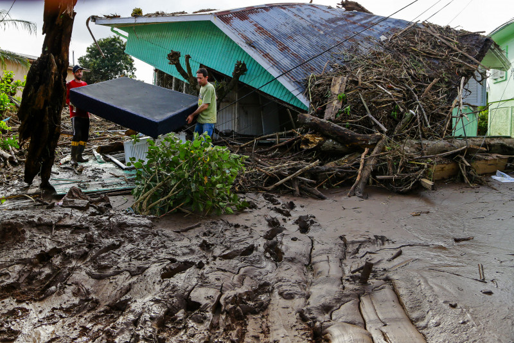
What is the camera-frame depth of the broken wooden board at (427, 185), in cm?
683.6
